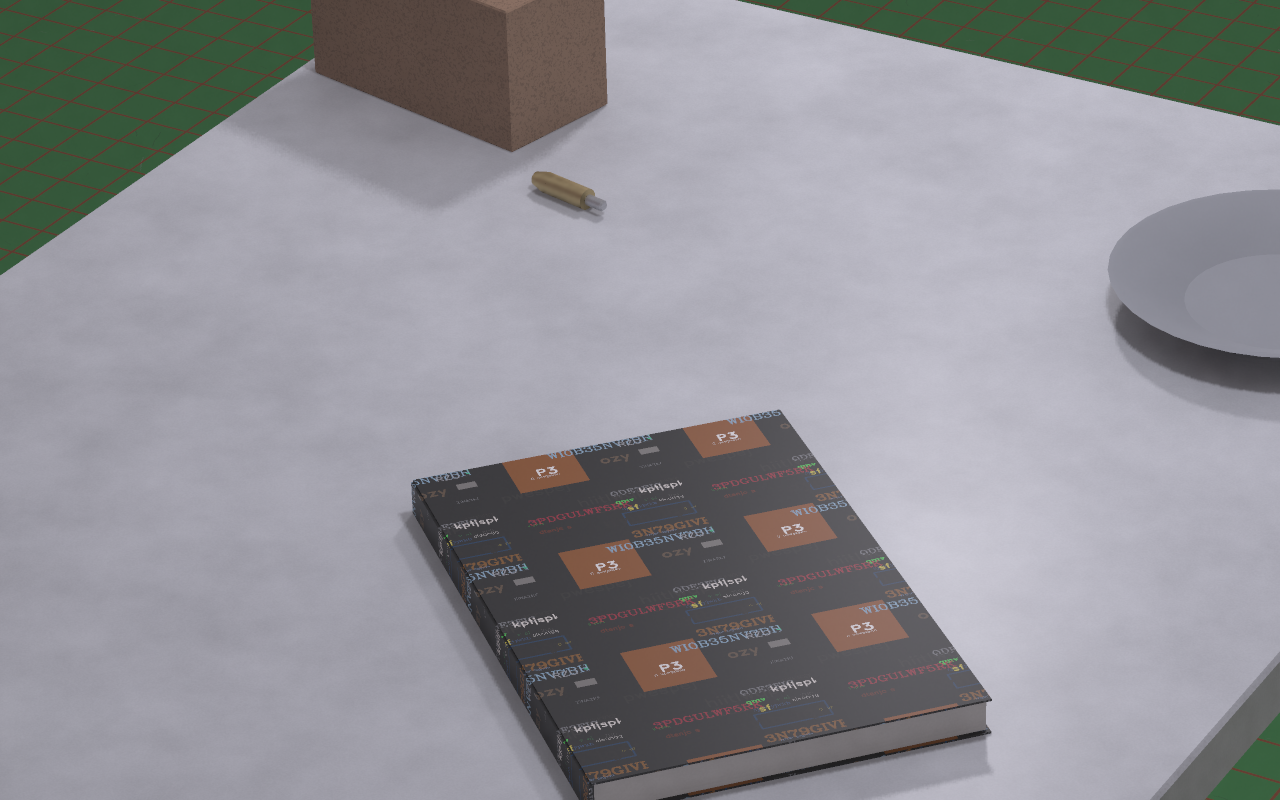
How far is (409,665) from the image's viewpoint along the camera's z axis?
6.644 ft

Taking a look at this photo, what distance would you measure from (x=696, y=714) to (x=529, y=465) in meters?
0.21

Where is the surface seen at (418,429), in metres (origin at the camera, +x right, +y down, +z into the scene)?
(-0.098, 0.013, 2.191)

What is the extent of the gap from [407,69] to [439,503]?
40.6 centimetres

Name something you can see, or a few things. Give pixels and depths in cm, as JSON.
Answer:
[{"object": "book", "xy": [695, 611], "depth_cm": 202.5}]

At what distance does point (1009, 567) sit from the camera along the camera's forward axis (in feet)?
6.82

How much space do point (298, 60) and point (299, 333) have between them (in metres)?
1.91

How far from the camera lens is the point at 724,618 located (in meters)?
2.02

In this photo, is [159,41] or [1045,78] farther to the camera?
[159,41]

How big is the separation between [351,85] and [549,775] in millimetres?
624

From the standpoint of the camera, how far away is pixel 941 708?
6.424 feet

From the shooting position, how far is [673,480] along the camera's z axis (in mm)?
2115

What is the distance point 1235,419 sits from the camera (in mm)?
2180

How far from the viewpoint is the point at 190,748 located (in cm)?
197.7

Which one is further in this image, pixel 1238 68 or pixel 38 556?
pixel 1238 68

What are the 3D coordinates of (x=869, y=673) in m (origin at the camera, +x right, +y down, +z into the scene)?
(0.092, 0.109, 1.981)

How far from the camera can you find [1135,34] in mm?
4164

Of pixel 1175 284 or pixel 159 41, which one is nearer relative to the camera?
pixel 1175 284
